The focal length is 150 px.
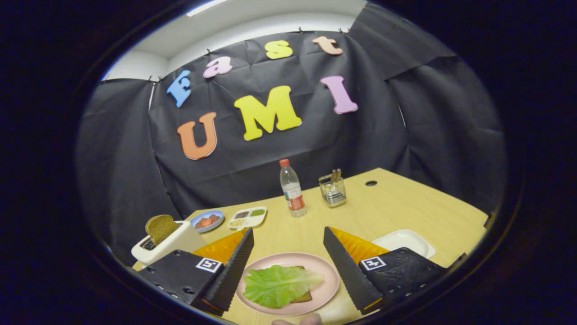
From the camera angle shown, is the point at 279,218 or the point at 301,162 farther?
the point at 301,162

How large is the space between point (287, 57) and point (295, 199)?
3.452ft

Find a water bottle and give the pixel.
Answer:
[292, 189]

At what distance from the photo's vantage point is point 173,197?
0.758 m

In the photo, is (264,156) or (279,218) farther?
(264,156)

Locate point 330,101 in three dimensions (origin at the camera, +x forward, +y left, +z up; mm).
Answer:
(812, -238, 456)

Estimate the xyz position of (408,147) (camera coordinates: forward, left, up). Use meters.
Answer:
(0.790, -0.835, 0.143)

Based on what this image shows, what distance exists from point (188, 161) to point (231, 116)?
449mm

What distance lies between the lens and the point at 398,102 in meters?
0.730

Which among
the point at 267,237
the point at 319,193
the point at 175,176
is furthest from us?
the point at 175,176

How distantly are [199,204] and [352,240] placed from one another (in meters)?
1.073

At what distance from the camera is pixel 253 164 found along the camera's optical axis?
2.791ft

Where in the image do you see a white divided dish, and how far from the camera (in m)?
[247,218], 0.532 m

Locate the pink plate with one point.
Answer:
(327,280)

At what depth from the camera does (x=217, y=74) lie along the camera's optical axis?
29.19 inches

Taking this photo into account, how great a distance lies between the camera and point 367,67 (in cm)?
71.1

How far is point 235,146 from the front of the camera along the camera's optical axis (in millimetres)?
835

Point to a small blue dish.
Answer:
(207,220)

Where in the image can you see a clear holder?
(332, 189)

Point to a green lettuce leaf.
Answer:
(277, 284)

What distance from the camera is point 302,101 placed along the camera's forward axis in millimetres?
823

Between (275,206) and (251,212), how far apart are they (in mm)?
111

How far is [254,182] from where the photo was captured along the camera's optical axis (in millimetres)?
861
